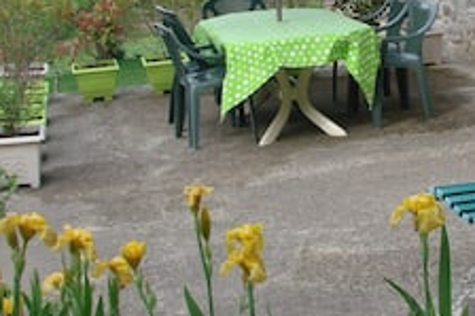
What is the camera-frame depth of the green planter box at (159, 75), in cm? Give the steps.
Opposite edges: (157, 58), (156, 92)
Physical span across the line of sight ≈ 27.9 cm
Span in the image = √((157 - 156)² + (92 - 58)²) = 34 px
Focal length ≈ 1320 px
Distance = focal length · physical span / span in the image = 1320 · 27.9 / 34 = 1083.2 cm
